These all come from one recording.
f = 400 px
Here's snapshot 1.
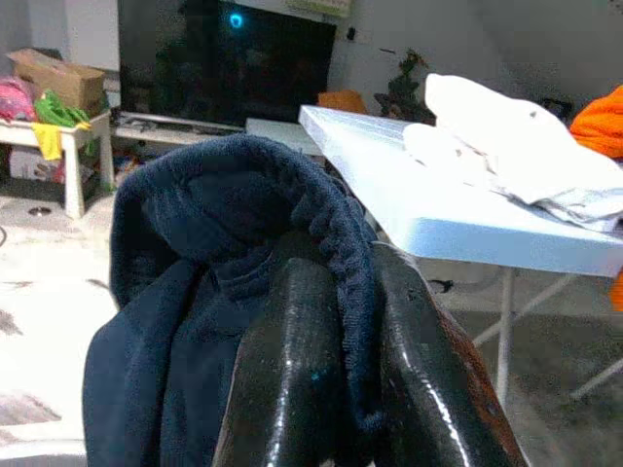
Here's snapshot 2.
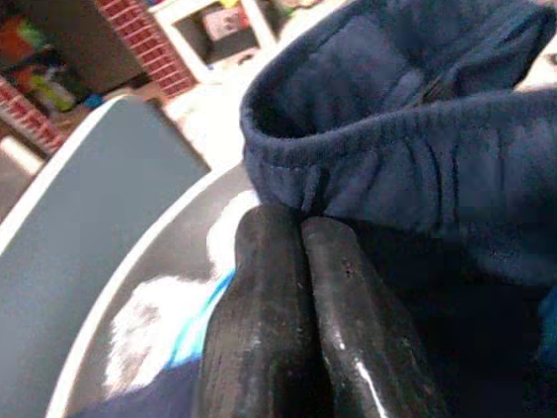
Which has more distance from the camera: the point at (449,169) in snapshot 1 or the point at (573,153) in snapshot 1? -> The point at (449,169) in snapshot 1
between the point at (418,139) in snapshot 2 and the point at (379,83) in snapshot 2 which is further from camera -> The point at (379,83) in snapshot 2
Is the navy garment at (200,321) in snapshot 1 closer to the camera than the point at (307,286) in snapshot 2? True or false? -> False
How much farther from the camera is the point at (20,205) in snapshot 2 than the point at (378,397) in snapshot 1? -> 10 in
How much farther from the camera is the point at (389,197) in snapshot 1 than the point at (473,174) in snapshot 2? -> 14 in
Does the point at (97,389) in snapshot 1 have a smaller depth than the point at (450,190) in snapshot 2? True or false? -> False
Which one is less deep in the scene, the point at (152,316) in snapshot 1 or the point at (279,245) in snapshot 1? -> The point at (279,245) in snapshot 1
